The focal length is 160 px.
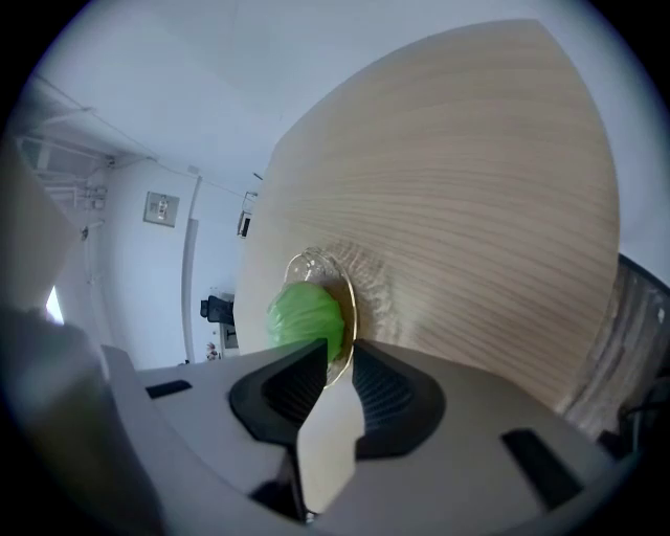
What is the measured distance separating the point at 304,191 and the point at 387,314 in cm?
29.1

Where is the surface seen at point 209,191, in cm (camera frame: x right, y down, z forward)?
(-203.7, -119.9, 195.9)

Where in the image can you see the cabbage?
[305, 313]

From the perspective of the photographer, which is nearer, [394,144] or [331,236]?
[394,144]

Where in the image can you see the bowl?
[313, 258]

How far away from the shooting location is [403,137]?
14.1cm

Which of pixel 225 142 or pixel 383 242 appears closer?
pixel 383 242

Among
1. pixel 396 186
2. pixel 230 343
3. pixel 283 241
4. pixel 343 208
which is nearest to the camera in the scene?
pixel 396 186

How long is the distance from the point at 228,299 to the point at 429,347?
3.469 meters

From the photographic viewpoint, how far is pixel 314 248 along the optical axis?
23.5 cm

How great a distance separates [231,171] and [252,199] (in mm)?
1002

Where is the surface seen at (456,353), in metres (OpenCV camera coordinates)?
(0.086, 0.063, 0.090)

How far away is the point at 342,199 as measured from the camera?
0.683ft

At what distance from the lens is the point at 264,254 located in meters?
0.459

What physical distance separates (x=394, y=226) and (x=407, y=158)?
0.249 ft

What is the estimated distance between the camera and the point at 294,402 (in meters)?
0.071

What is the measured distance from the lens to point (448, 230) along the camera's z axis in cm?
10.6

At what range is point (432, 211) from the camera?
0.382 feet

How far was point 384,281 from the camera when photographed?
145 millimetres
